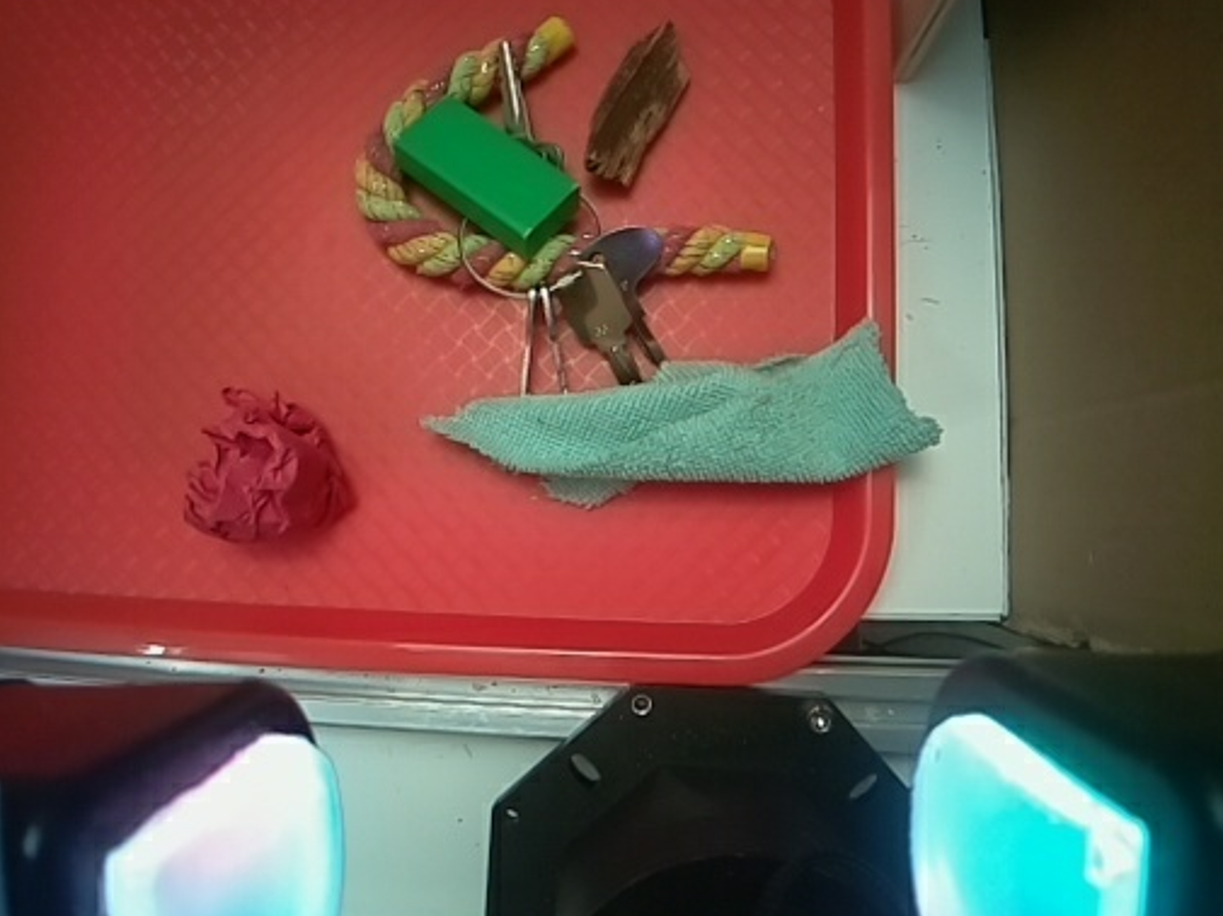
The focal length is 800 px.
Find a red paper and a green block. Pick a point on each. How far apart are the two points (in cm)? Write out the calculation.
Red paper: at (265, 466), depth ≈ 25.5 cm
Green block: at (485, 178), depth ≈ 27.1 cm
Difference in the image plane ≈ 12.0 cm
Depth difference = 27.1 - 25.5 = 1.6 cm
Distance = sqrt(difference in the image plane^2 + depth difference^2) = sqrt(12.0^2 + 1.6^2) = 12.1 cm
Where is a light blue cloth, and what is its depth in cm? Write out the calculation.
Position in the image: (701, 420)
Edges: (670, 364), (694, 483)
Span in the image = sqrt((694 - 670)^2 + (483 - 364)^2) = 121 px
Actual span ≈ 4.2 cm
Depth = focal length * actual span / span in the image = 800 * 4.2 / 121 = 27.8 cm
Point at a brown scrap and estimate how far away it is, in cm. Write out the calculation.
Position in the image: (638, 98)
Edges: (608, 85), (670, 122)
Span in the image = sqrt((670 - 608)^2 + (122 - 85)^2) = 72 px
Actual span ≈ 2.6 cm
Depth = focal length * actual span / span in the image = 800 * 2.6 / 72 = 28.9 cm
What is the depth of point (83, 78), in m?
0.30
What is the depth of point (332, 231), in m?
0.29
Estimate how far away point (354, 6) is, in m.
0.30
